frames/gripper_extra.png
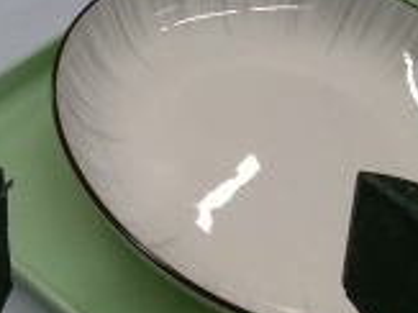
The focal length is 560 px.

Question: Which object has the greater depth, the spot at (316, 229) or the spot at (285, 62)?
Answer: The spot at (285, 62)

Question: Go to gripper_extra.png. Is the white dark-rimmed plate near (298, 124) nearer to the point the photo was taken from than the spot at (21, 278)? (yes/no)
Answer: No

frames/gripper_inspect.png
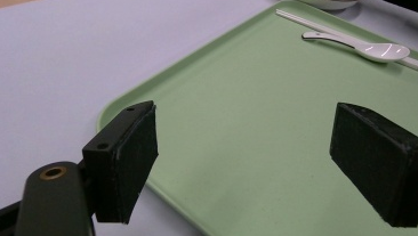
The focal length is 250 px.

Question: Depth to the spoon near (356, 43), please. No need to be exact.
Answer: 33 cm

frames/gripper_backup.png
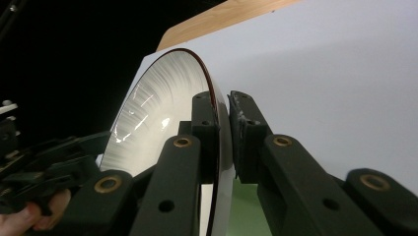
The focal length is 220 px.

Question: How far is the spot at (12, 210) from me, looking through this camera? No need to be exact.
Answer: 17 cm

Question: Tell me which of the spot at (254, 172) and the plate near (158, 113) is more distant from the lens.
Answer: The plate near (158, 113)

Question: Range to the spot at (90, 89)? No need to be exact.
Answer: 79 cm

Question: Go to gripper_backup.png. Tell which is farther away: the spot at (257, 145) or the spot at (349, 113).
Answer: The spot at (349, 113)

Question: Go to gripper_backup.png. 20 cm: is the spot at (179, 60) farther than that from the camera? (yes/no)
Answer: No

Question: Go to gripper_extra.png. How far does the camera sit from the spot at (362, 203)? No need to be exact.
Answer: 11 cm

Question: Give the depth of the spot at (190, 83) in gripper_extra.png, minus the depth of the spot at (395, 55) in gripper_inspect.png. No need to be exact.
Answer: -7 cm

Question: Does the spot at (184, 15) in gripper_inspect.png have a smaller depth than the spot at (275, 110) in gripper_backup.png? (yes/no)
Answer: No

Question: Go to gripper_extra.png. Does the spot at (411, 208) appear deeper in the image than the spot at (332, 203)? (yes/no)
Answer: No

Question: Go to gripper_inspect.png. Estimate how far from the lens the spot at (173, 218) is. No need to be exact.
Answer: 17 cm

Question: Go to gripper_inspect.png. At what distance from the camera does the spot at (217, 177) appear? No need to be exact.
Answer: 19 cm

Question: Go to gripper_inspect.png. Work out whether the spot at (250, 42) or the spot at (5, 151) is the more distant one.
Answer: The spot at (250, 42)

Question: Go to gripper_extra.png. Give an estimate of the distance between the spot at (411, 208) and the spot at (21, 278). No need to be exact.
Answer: 12 cm

